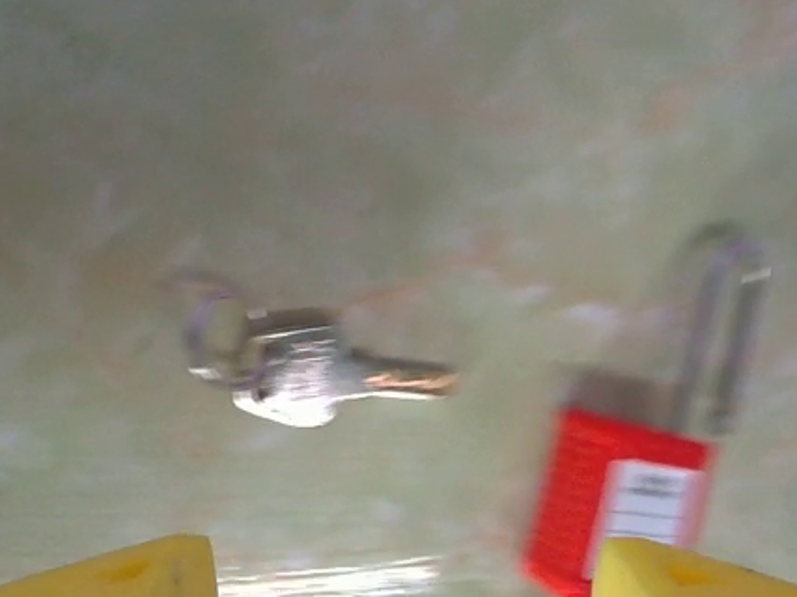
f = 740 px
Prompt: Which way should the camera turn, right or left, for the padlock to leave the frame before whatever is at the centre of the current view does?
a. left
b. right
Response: a

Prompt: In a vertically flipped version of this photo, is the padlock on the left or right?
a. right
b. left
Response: a

